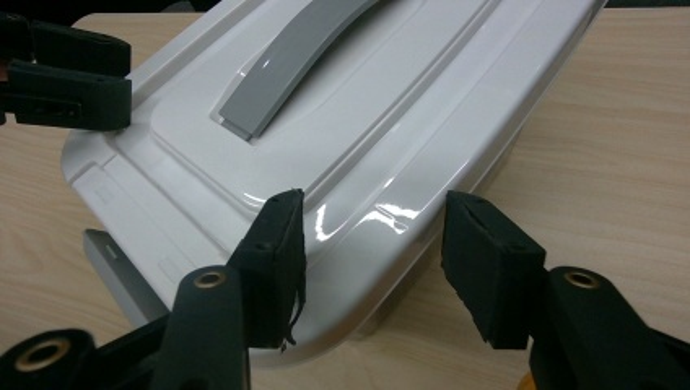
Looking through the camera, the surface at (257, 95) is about 13cm away.
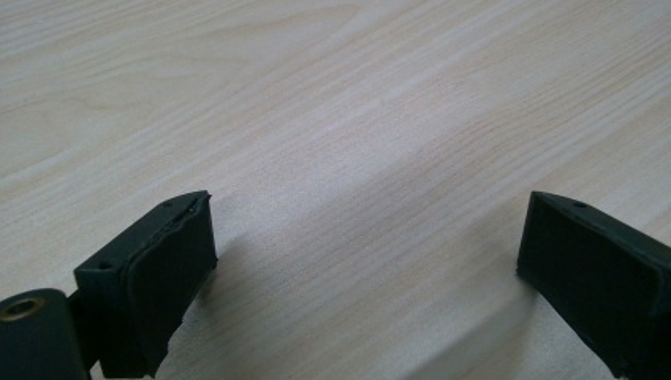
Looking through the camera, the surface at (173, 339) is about 9cm away.
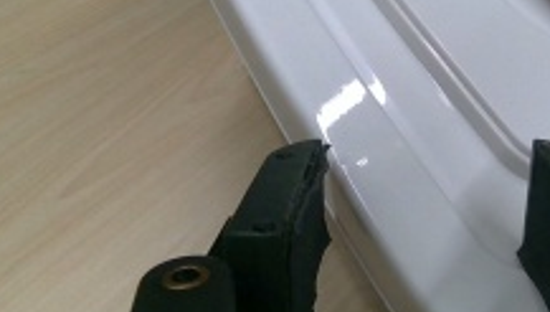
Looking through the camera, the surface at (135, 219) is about 26cm away.
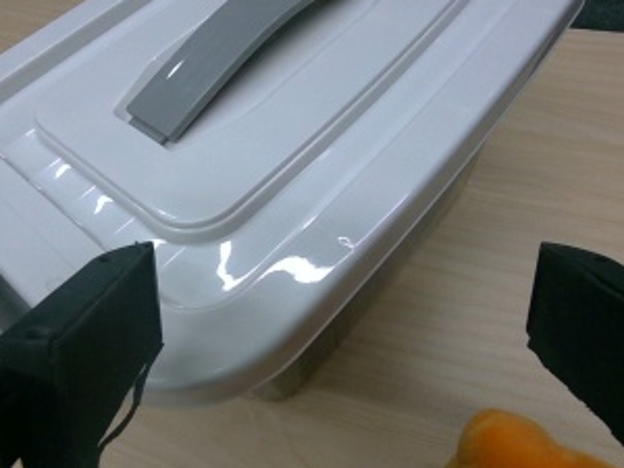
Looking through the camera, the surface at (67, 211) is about 14cm away.
